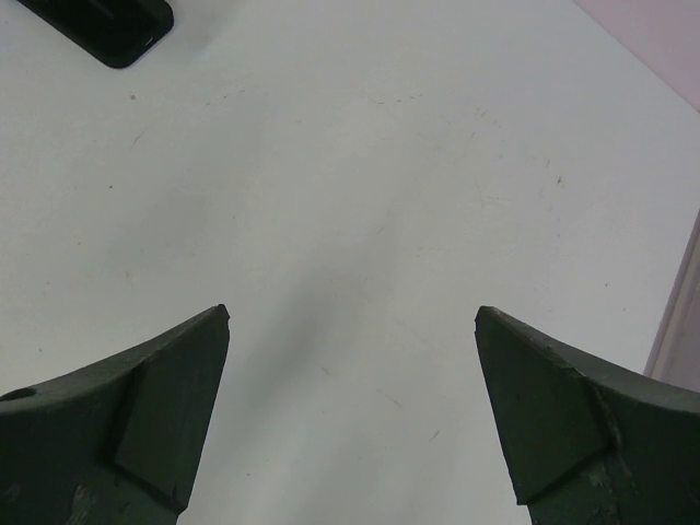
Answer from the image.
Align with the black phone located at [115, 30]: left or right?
Left

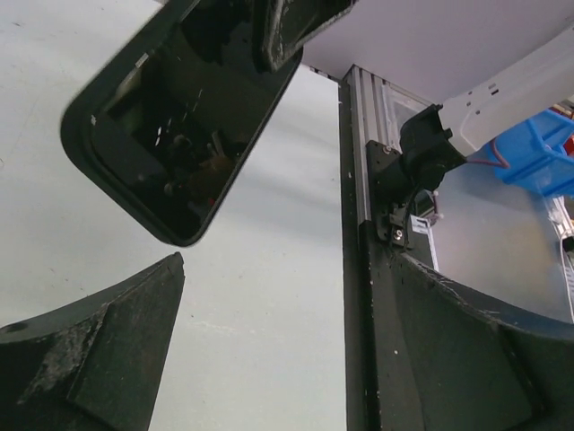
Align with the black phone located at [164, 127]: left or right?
Left

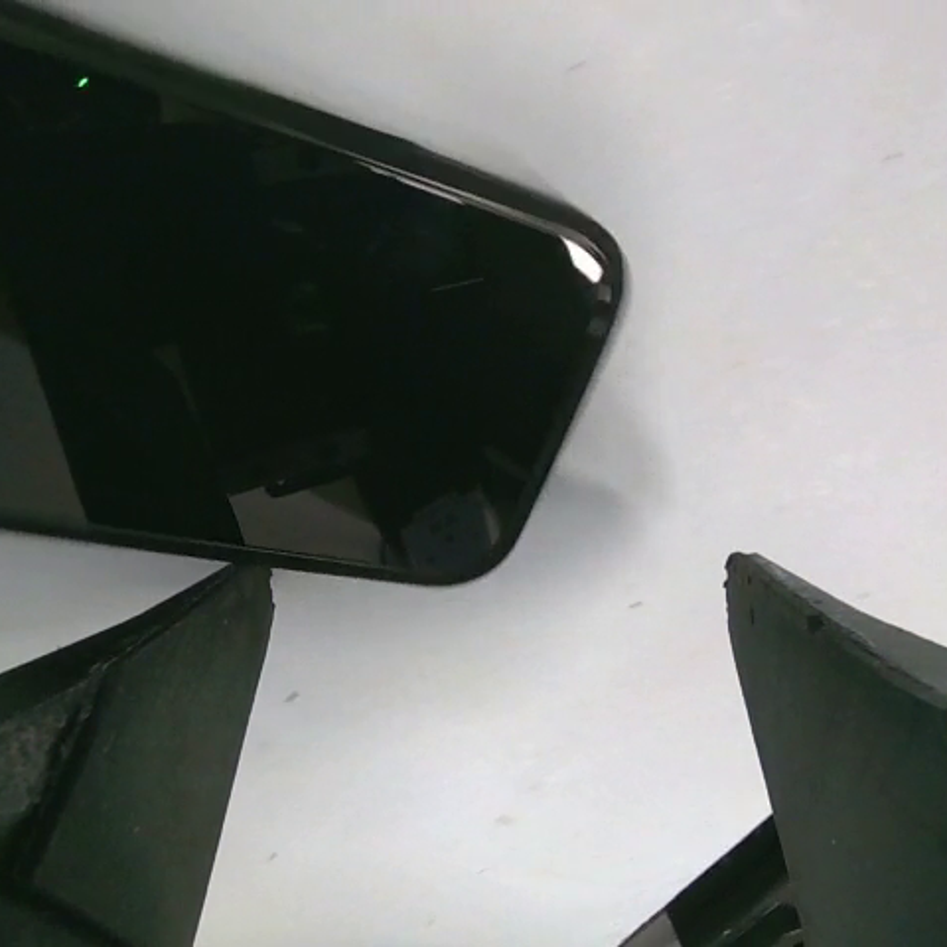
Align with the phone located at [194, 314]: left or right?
Left

